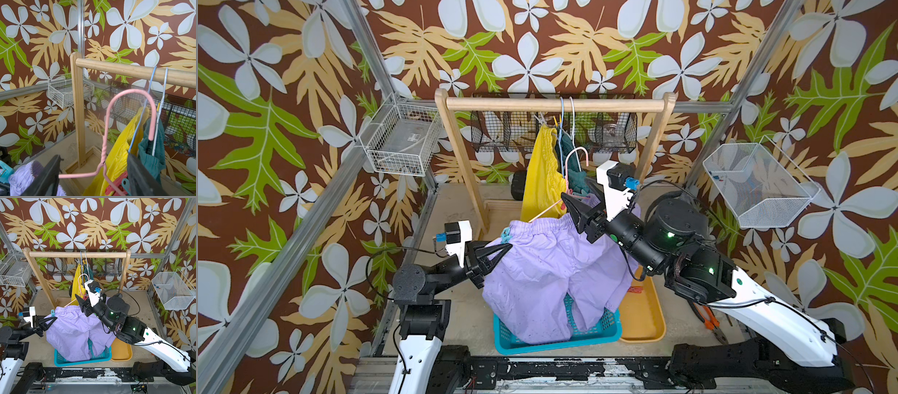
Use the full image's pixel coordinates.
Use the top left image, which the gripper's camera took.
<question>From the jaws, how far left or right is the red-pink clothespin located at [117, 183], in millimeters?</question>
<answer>40 mm right</answer>
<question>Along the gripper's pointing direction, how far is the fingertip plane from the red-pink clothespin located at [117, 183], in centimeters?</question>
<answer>Approximately 4.5 cm</answer>
